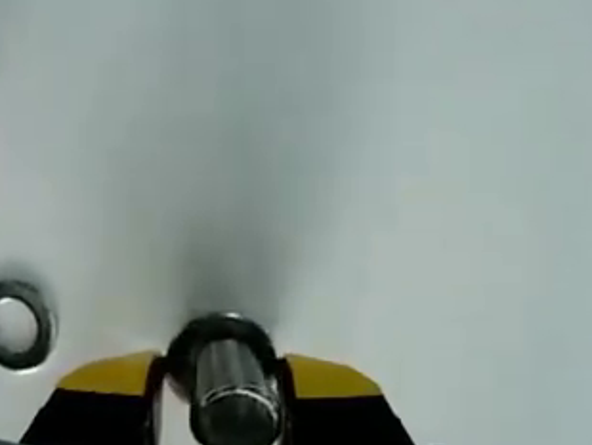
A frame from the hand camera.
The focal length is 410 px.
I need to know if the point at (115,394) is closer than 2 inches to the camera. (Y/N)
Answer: N
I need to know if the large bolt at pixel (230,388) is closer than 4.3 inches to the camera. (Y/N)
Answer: Y
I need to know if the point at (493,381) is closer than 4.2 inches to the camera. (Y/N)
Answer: N
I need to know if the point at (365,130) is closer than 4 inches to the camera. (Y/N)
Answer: N
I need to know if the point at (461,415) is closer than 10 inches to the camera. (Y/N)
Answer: Y
